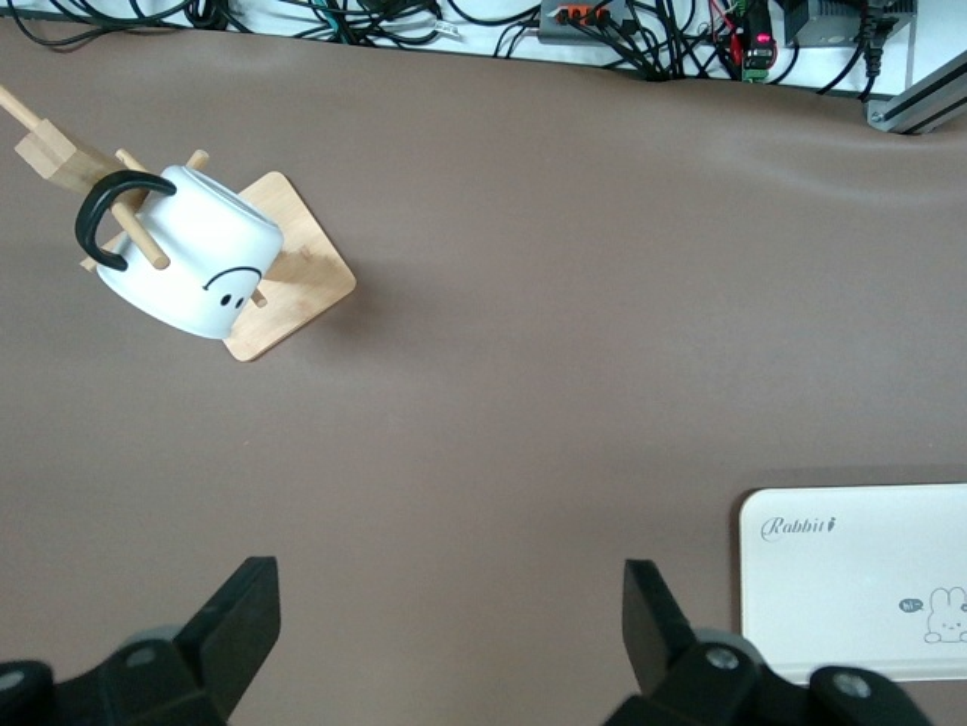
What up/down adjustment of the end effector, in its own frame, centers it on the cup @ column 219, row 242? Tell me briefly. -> You'd move 4.9 inches up.
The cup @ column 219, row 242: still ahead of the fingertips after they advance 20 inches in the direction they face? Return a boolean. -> False
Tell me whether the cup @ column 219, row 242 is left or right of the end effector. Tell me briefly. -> Hmm, left.
